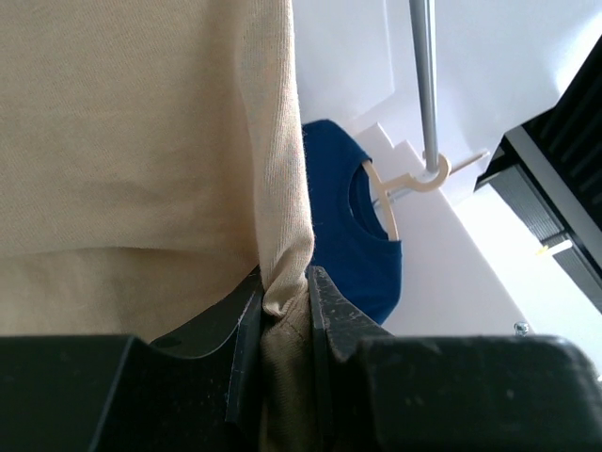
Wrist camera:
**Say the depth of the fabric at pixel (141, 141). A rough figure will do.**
Roughly 15 cm.

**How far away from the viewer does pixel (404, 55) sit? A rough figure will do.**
78 cm or so.

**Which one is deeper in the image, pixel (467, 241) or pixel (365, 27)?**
Pixel (467, 241) is more distant.

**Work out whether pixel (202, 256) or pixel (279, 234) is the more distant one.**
pixel (202, 256)

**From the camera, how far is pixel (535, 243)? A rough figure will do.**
183 cm or so.

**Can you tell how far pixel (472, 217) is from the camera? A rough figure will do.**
197 cm or so.

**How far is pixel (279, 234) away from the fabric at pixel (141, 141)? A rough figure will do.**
Approximately 8 cm.

